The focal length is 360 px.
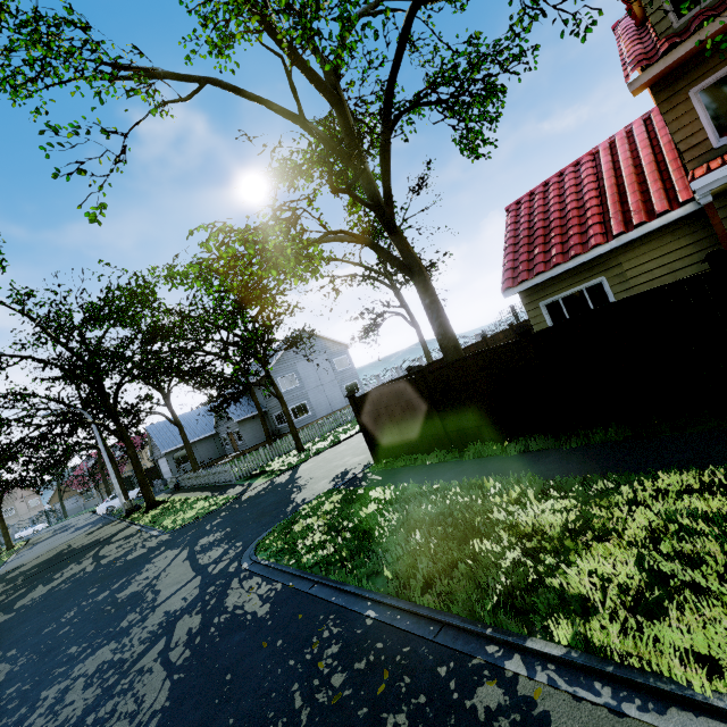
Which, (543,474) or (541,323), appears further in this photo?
(541,323)

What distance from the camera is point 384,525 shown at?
6312mm

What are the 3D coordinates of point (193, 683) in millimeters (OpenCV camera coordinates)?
(-2051, 3862, 4391)

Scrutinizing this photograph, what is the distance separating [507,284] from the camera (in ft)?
40.3

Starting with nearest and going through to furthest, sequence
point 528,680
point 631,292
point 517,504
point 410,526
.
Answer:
point 528,680 → point 517,504 → point 410,526 → point 631,292

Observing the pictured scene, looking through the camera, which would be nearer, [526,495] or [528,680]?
[528,680]

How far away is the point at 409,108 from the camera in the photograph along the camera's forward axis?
34.7ft

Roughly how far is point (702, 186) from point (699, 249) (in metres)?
3.13

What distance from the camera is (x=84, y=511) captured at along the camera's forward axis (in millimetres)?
57250

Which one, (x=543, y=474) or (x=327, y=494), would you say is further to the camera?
(x=327, y=494)

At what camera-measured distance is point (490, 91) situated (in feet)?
39.2

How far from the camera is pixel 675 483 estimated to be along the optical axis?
160 inches

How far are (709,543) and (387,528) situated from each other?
164 inches

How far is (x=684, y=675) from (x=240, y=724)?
12.3ft

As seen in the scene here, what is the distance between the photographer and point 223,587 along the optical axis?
6809 millimetres

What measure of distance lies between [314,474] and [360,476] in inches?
145

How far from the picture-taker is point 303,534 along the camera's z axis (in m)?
7.67

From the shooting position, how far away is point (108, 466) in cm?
2591

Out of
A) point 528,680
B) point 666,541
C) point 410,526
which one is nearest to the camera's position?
point 528,680

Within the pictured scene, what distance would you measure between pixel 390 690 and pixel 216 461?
4139 centimetres

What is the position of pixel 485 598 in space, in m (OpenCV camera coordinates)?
(1.27, 2.45, 3.79)

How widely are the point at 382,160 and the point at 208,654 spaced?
11746 millimetres

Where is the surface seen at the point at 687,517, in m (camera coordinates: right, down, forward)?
(3.23, 1.53, 3.62)
